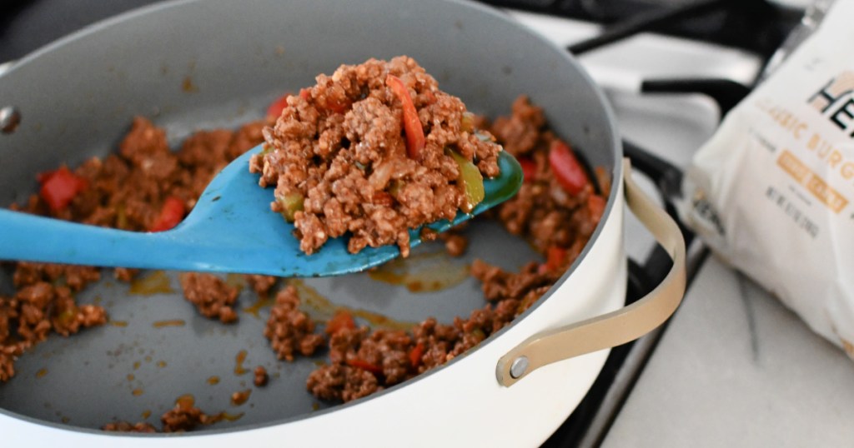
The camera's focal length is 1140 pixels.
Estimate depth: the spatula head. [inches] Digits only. 15.4
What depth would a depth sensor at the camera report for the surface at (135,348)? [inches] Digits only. 17.3
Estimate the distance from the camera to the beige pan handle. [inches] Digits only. 13.2
